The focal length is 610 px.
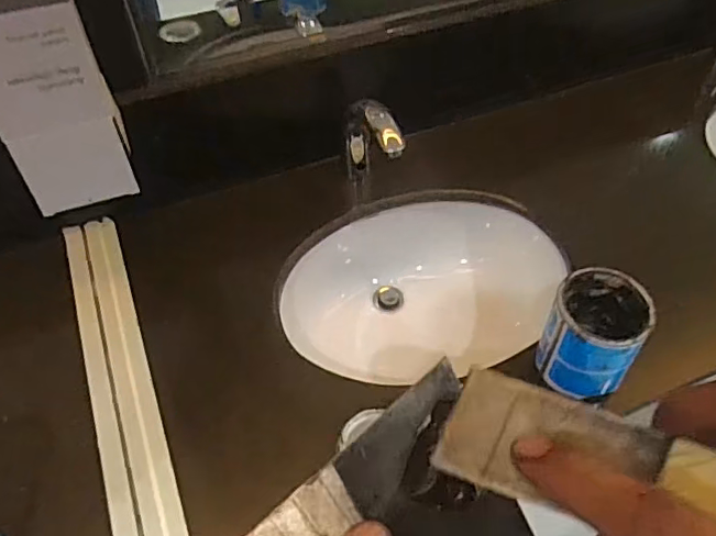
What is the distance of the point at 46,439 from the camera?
2.405ft

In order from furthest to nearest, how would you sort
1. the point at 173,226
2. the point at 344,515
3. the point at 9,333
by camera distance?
the point at 173,226, the point at 9,333, the point at 344,515

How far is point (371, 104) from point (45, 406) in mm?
580

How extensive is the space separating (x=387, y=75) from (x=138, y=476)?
743 mm

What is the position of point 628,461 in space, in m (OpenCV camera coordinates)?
(0.084, 0.060, 0.186)

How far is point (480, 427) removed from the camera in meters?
0.209

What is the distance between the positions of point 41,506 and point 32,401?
0.446 feet

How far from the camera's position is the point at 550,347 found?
0.724 meters

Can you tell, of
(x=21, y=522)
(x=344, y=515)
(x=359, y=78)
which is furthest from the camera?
(x=359, y=78)

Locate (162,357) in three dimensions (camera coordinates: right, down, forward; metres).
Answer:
(-0.257, 0.118, 0.808)

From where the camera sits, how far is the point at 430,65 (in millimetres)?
1053

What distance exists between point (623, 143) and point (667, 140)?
8.5 cm

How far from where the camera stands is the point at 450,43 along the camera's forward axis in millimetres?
1038

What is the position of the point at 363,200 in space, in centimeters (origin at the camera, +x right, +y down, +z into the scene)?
(1.0, -11.6, 104.9)

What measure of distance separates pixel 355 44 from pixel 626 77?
581 millimetres

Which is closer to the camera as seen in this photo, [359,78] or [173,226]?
[173,226]

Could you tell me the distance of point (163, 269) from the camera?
2.940 ft

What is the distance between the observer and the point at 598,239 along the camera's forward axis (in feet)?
4.373

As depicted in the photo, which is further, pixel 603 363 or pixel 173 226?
pixel 173 226

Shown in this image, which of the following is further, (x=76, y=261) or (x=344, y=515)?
(x=76, y=261)

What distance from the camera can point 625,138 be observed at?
1.251 metres

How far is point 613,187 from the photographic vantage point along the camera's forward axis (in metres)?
1.289

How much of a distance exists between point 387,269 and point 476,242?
0.547 feet
